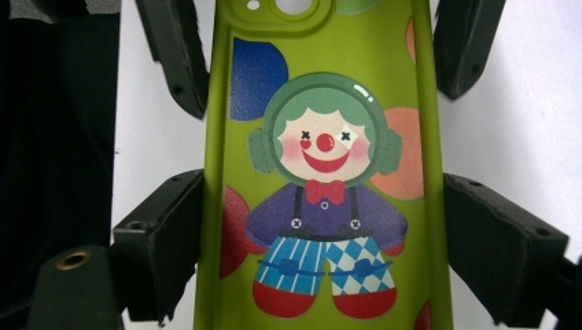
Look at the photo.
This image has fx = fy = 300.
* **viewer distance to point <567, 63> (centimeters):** 19.3
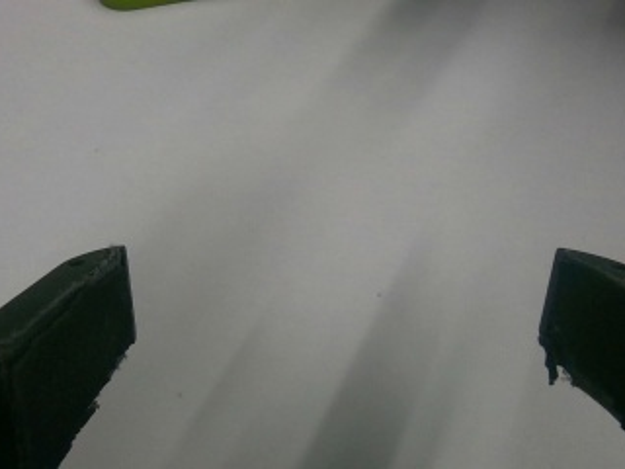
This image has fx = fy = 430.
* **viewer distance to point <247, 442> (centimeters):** 12.5
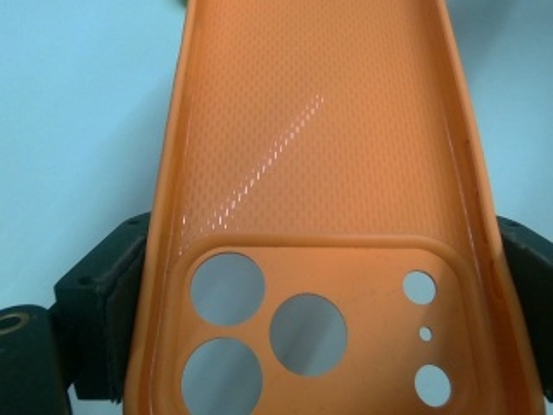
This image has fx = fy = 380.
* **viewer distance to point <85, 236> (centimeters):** 17.1
